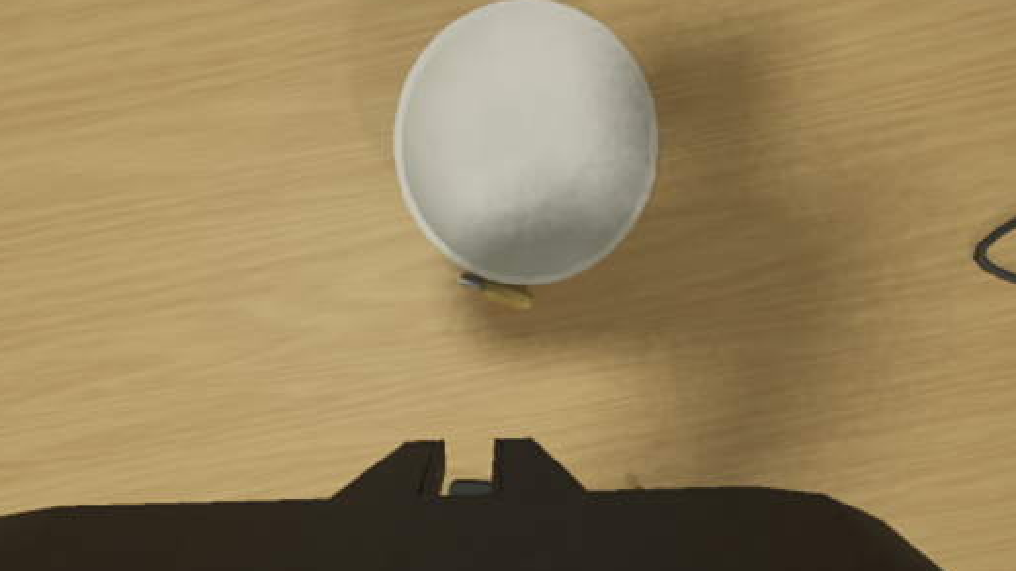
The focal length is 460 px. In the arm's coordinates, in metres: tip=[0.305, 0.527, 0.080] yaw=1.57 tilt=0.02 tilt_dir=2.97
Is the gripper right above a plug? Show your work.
Plug: at (499, 292)
Where the gripper would land: (489, 334)
Offset right in the image ~ 0.005 m
Offset up in the image ~ 0.020 m
Image right, in the arm's axes = (cos(yaw), sin(yaw)) = (cos(1.57), sin(1.57)) = (0.001, 1.000)
Image up, in the arm's axes = (-sin(yaw), cos(yaw)) = (-1.000, 0.001)
Move = offset right * image right + offset up * image up = 0.005 * (0.001, 1.000) + 0.020 * (-1.000, 0.001) = (-0.020, 0.005) m
Goal = tip + move = (0.305, 0.527) + (-0.020, 0.005) = (0.285, 0.532) m
Length of the move = sqrt((-0.020)**2 + 0.005**2) = 0.021 m
Lined up (within 0.02 m)? 0.021 >= 0.02, so no
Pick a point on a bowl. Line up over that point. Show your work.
Bowl: at (526, 141)
Where the gripper would land: (489, 334)
Offset right in the image ~ 0.017 m
Offset up in the image ~ 0.080 m
Image right, in the arm's axes = (cos(yaw), sin(yaw)) = (cos(1.57), sin(1.57)) = (0.001, 1.000)
Image up, in the arm's axes = (-sin(yaw), cos(yaw)) = (-1.000, 0.001)
Move = offset right * image right + offset up * image up = 0.017 * (0.001, 1.000) + 0.080 * (-1.000, 0.001) = (-0.080, 0.017) m
Goal = tip + move = (0.305, 0.527) + (-0.080, 0.017) = (0.225, 0.544) m
Length of the move = sqrt((-0.080)**2 + 0.017**2) = 0.082 m
Lined up before moving (within 0.02 m)? 0.082 >= 0.02, so no
